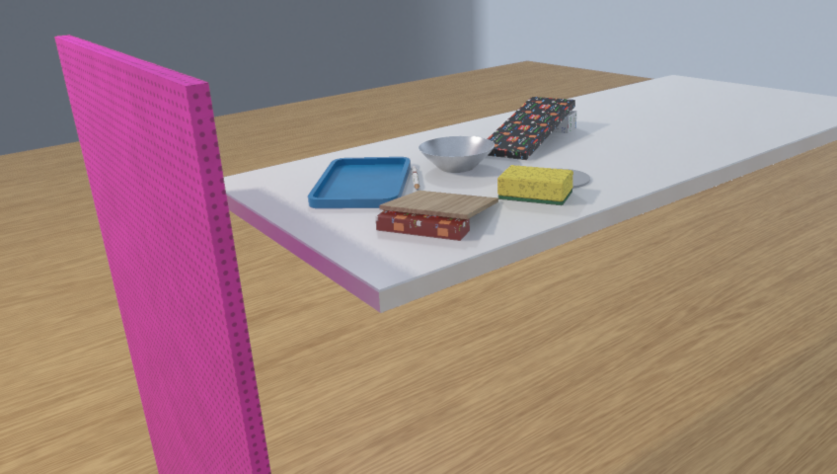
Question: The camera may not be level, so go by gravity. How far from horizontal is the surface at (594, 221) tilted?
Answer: 90°

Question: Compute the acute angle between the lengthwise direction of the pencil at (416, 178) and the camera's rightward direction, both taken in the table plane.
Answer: 87°

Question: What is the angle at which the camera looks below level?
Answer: 23°

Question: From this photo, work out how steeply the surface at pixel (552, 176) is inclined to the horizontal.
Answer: 1°

